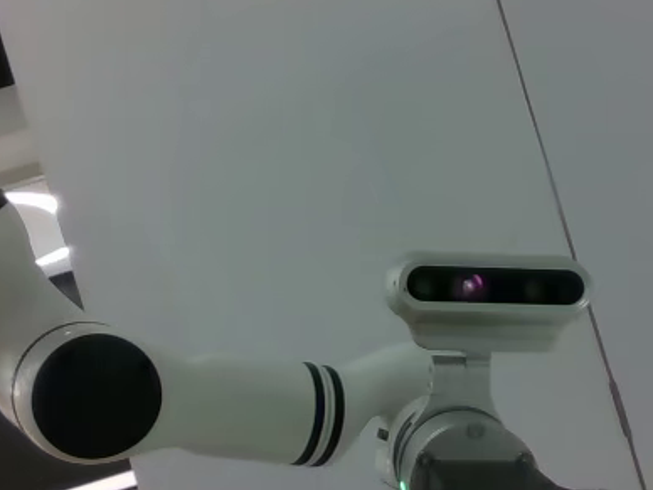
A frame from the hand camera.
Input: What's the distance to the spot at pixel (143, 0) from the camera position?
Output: Approximately 83.6 centimeters.
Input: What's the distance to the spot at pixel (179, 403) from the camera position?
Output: Approximately 47.0 centimeters.
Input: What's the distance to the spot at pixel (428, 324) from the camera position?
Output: Approximately 46.3 centimeters.
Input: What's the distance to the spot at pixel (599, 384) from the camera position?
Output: Approximately 78.1 centimeters.
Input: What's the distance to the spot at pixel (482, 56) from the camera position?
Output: Approximately 80.0 centimeters.
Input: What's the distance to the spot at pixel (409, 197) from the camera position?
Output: Approximately 80.2 centimeters.
